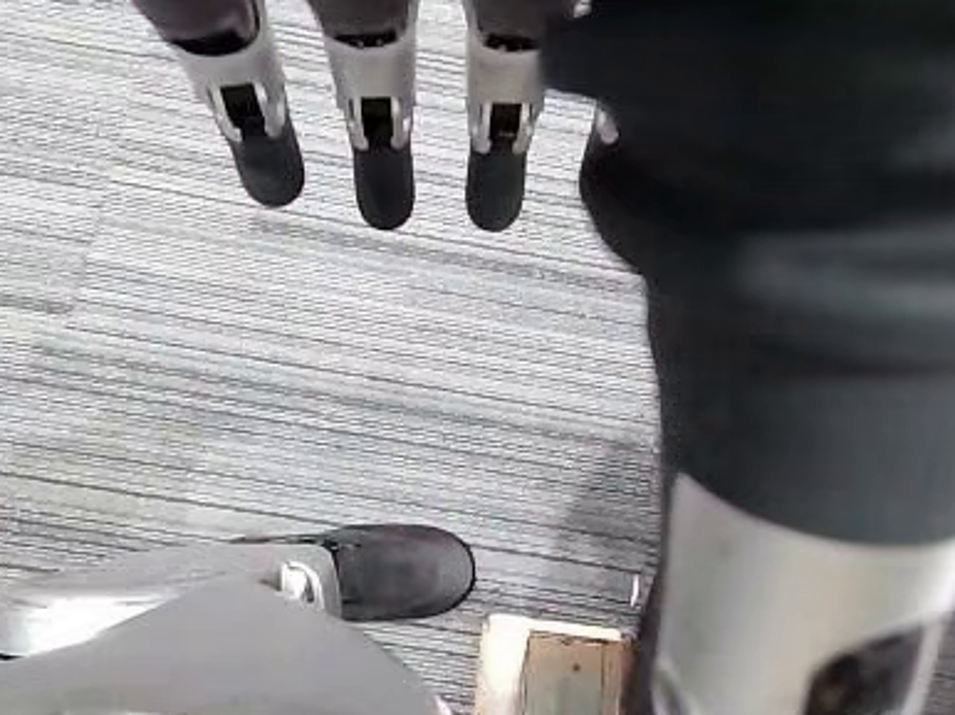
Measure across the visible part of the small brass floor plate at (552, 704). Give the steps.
Physical size ≈ 10.4 cm
Edges: (475, 698), (620, 711)
Apparent size = √((620 - 475)² + (711 - 698)²) = 146 px
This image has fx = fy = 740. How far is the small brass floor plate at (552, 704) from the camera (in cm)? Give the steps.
Distance = focal length · physical size / apparent size = 740 · 10.4 / 146 = 52.7 cm
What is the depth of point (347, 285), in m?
0.585
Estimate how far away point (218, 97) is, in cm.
15.2
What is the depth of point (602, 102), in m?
0.064
